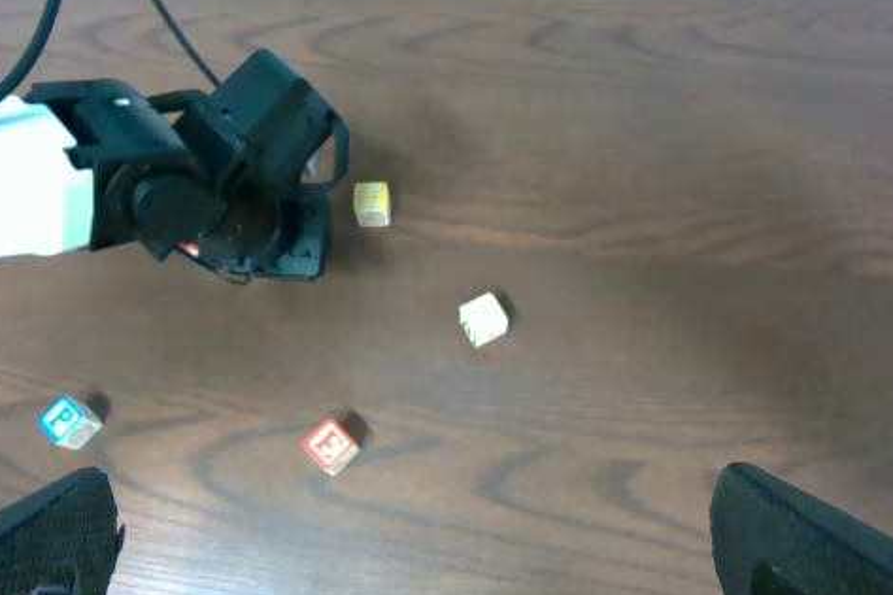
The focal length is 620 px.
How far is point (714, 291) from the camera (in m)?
0.532
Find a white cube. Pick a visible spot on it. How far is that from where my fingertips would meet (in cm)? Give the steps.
Where the fingertips would meet: at (402, 514), depth ≈ 9.5 cm
White cube: at (72, 424), depth ≈ 49.9 cm
Forward = object depth - fingertip depth = 49.9 - 9.5 = 40.4 cm
Right of the fingertips ≈ -27.1 cm
Down from the fingertips ≈ 7.5 cm
Total distance = √(forward² + right² + down²) = √(40.4² + (-27.1)² + 7.5²) = 49.2 cm
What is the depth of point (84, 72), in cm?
70.2
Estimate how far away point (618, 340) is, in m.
0.521
